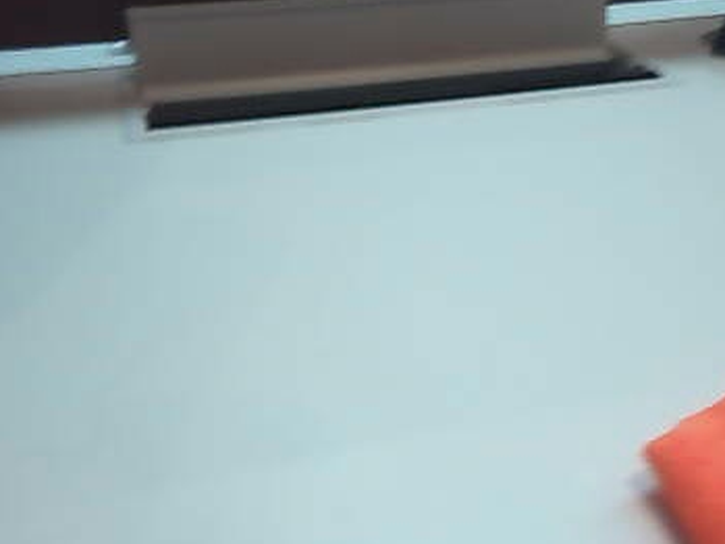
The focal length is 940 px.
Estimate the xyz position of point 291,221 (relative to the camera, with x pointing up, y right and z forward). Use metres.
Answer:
(0.027, -0.037, 0.499)

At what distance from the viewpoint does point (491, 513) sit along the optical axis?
309 millimetres

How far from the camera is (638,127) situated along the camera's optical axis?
60.2 centimetres

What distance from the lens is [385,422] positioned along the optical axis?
1.156 feet

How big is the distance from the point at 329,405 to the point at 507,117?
0.321 m

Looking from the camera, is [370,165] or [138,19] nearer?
[370,165]

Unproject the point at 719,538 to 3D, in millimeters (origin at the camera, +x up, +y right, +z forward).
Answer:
(-79, 106, 272)

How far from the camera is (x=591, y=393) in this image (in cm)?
36.2

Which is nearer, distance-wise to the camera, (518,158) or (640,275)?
(640,275)

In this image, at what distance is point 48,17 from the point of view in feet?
2.253

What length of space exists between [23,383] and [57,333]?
3.5cm

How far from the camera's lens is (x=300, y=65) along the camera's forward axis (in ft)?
2.302

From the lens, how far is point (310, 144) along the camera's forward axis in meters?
0.591

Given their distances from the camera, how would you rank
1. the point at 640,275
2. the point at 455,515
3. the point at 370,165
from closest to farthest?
the point at 455,515 < the point at 640,275 < the point at 370,165

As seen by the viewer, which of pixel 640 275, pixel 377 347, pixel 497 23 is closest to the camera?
pixel 377 347

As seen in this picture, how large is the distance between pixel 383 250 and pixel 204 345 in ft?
0.361

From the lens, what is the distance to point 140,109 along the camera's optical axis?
0.647 meters

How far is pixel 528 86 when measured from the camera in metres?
0.675

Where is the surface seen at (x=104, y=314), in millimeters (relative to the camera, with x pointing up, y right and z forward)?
(-19, -113, 426)

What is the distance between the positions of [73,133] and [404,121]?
0.209 metres

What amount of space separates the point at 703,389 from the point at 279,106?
1.236 feet

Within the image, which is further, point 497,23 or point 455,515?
point 497,23

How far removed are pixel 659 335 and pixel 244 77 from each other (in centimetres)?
40.5
